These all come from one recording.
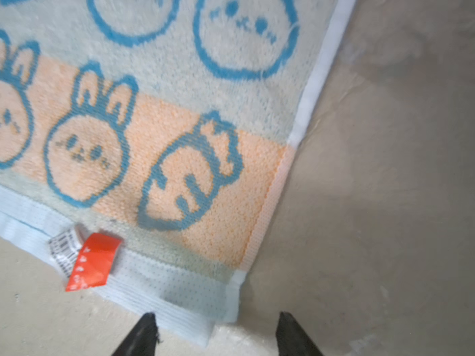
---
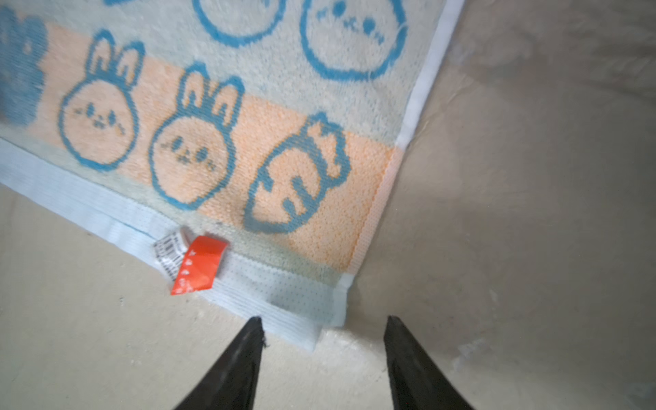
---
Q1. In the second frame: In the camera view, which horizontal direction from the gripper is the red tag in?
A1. Left

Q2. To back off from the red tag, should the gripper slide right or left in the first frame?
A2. Right

